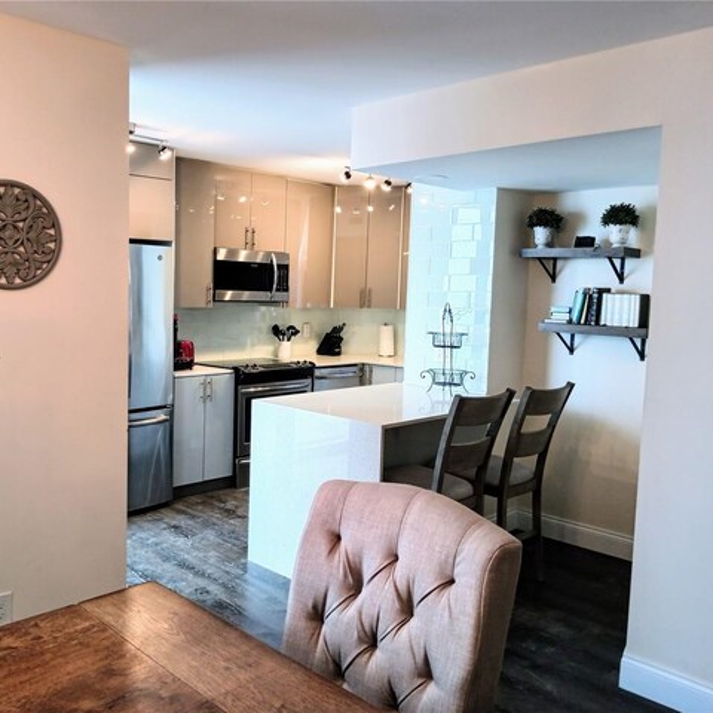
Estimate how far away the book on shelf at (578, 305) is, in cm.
382.4
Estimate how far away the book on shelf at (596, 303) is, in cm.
377.5
